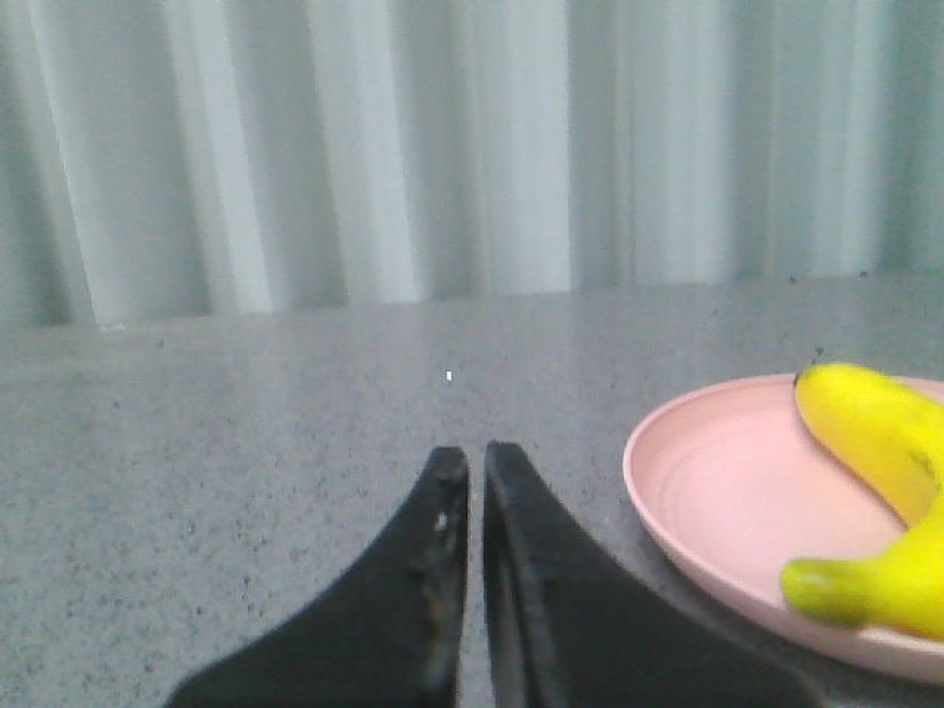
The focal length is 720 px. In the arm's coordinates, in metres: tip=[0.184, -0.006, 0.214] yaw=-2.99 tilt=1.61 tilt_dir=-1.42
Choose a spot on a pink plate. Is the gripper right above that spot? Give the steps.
Pink plate: at (739, 494)
Spot straight below the gripper: below the image
Error right in the image ≈ 0.120 m
Error up in the image ≈ 0.180 m
Image right, in the arm's axes = (cos(yaw), sin(yaw)) = (cos(-2.99), sin(-2.99)) = (-0.989, -0.151)
Image up, in the arm's axes = (-sin(yaw), cos(yaw)) = (0.151, -0.989)
Move = error right × image right + error up × image up = 0.120 × (-0.989, -0.151) + 0.180 × (0.151, -0.989) = (-0.091, -0.196) m
New position = tip + move = (0.184, -0.006) + (-0.091, -0.196) = (0.093, -0.202) m
Distance to move = √((-0.091)² + (-0.196)²) = 0.216 m
Lined up (within 0.02 m)? 0.216 ≥ 0.02, so no
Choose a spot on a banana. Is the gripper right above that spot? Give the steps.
Banana: at (873, 421)
Spot straight below the gripper: below the image
Error right in the image ≈ 0.165 m
Error up in the image ≈ 0.168 m
Image right, in the arm's axes = (cos(yaw), sin(yaw)) = (cos(-2.99), sin(-2.99)) = (-0.989, -0.151)
Image up, in the arm's axes = (-sin(yaw), cos(yaw)) = (0.151, -0.989)
Move = error right × image right + error up × image up = 0.165 × (-0.989, -0.151) + 0.168 × (0.151, -0.989) = (-0.138, -0.191) m
New position = tip + move = (0.184, -0.006) + (-0.138, -0.191) = (0.046, -0.197) m
Distance to move = √((-0.138)² + (-0.191)²) = 0.236 m
Lined up (within 0.02 m)? 0.236 ≥ 0.02, so no
